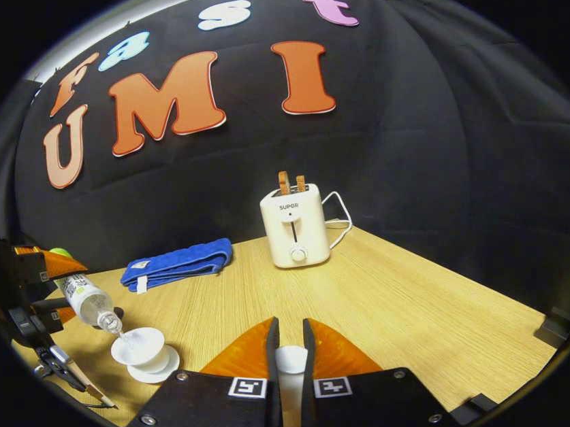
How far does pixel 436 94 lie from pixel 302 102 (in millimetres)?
418

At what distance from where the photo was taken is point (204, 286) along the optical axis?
16.86 inches

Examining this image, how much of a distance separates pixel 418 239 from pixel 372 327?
52.0cm

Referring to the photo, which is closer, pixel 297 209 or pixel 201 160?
pixel 297 209

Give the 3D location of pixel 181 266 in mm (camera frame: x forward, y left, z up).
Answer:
(505, 269, -152)

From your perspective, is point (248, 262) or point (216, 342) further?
point (248, 262)

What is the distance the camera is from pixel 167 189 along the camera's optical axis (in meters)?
0.581

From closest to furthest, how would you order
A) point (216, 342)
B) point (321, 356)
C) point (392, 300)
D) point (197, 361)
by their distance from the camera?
1. point (321, 356)
2. point (197, 361)
3. point (216, 342)
4. point (392, 300)

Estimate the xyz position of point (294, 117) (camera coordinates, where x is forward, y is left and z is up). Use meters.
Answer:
(0.582, -0.027, 0.320)

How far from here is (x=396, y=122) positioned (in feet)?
1.839

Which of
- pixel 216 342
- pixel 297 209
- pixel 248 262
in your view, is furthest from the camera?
pixel 248 262

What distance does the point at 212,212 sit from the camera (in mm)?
632

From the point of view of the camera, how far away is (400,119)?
54.8 centimetres

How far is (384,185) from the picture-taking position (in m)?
0.652

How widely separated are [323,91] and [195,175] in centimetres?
47.4

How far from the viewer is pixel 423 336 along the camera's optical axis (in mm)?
172

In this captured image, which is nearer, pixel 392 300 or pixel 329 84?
pixel 392 300

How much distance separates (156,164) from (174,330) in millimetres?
510

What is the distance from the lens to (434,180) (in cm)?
53.6

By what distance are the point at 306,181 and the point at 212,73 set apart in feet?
1.585

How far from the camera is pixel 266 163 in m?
0.617

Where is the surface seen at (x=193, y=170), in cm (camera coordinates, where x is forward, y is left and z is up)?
(58.0, 26.4, 14.4)

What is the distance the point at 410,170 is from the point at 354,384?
674 millimetres
